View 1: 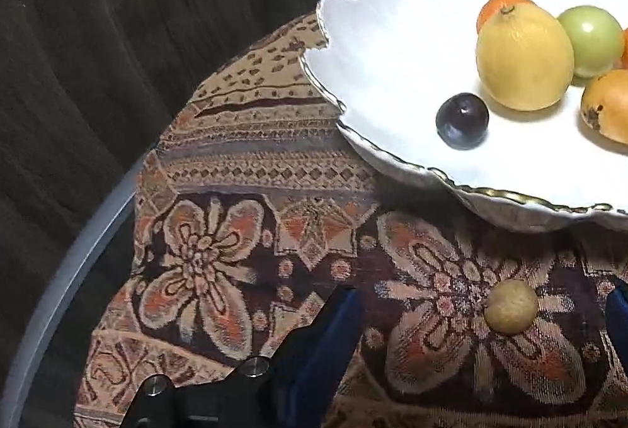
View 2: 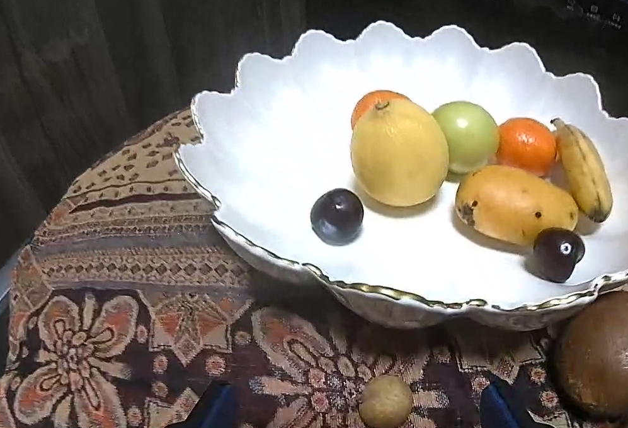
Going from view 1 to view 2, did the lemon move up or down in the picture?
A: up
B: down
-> B
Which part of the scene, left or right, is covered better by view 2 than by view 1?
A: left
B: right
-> B
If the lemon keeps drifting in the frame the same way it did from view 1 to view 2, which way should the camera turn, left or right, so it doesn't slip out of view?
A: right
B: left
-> B
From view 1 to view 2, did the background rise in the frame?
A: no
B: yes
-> A
